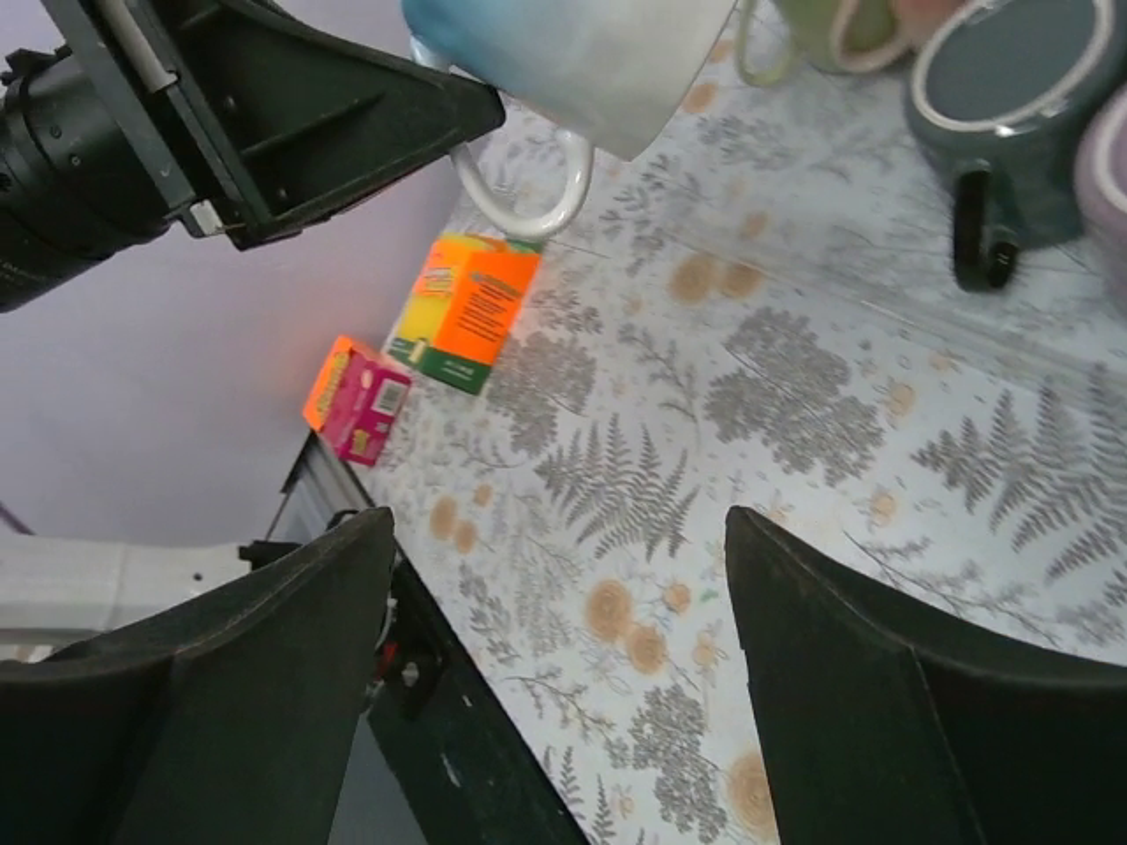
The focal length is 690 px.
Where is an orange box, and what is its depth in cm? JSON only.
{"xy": [467, 298], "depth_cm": 59.5}
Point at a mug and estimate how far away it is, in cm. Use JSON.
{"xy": [608, 69], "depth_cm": 19.7}
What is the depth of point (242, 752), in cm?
8.1
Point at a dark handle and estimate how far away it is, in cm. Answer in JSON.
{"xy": [983, 264], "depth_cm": 30.8}
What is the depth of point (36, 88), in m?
0.218
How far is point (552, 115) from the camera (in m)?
0.221
